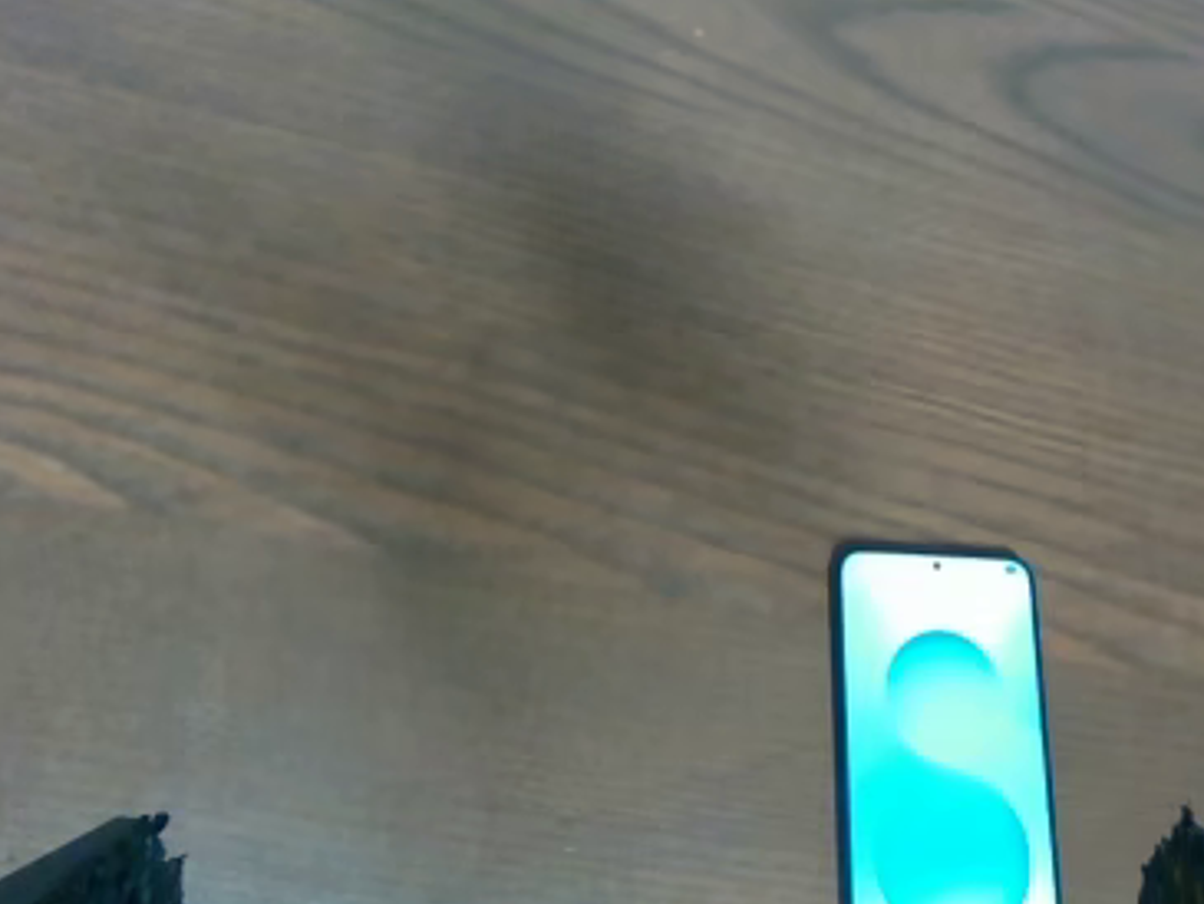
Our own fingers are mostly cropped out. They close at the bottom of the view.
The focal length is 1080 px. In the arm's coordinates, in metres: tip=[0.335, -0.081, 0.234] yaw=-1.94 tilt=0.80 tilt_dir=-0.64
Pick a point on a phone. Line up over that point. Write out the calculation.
Phone: at (948, 882)
Going straight down, the gripper lands at: (447, 856)
Offset right in the picture ≈ 0.160 m
Offset up in the picture ≈ -0.008 m
Picture right, in the arm's axes = (cos(yaw), sin(yaw)) = (cos(-1.94), sin(-1.94)) = (-0.361, -0.933)
Picture up, in the arm's axes = (-sin(yaw), cos(yaw)) = (0.933, -0.361)
Move = offset right · picture right + offset up · picture up = 0.160 · (-0.361, -0.933) + (-0.008) · (0.933, -0.361) = (-0.065, -0.146) m
New position = tip + move = (0.335, -0.081) + (-0.065, -0.146) = (0.270, -0.227) m
Distance to move = √((-0.065)² + (-0.146)²) = 0.160 m
Lined up before the move (within 0.02 m)? 0.160 ≥ 0.02, so no
